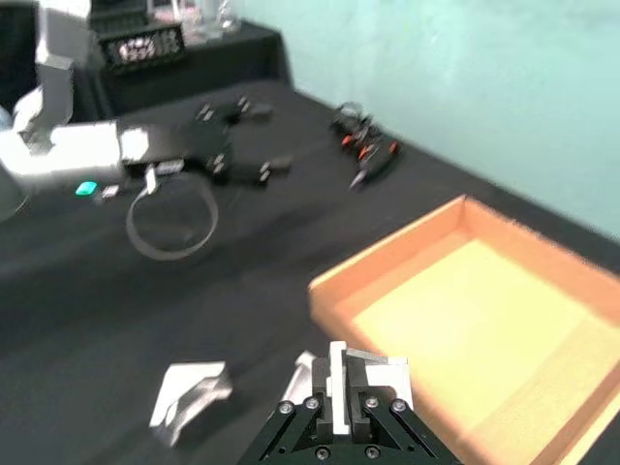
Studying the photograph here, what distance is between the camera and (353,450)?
10.2cm

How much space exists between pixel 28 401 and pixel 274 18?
1.216 m

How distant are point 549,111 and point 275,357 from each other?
0.634m

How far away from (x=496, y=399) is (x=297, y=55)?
3.720ft

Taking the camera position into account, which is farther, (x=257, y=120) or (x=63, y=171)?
(x=257, y=120)

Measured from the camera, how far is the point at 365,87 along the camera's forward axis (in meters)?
0.989

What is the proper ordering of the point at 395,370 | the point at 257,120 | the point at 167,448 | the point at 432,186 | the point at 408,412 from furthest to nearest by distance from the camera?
the point at 432,186
the point at 257,120
the point at 167,448
the point at 395,370
the point at 408,412

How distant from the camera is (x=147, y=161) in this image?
1.093ft

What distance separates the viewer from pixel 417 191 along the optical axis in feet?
1.586

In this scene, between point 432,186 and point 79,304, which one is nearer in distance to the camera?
point 79,304

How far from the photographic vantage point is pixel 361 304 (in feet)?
1.139

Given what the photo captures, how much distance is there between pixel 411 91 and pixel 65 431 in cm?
86.7

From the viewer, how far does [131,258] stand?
40.3cm

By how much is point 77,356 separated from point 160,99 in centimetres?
88.9

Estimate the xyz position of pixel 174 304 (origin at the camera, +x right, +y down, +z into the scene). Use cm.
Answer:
(-12.6, 6.7, 35.6)

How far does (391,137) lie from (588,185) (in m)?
0.361

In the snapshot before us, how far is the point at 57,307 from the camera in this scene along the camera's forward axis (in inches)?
14.01

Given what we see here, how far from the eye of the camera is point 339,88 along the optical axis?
3.537 ft

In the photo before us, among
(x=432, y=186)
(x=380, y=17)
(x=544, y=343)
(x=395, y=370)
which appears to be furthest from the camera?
(x=380, y=17)

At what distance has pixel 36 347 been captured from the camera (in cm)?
32.4

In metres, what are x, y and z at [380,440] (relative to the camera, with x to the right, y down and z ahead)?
(0.023, 0.068, 0.124)

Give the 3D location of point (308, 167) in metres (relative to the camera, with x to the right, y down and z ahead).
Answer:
(-0.001, -0.093, 0.535)
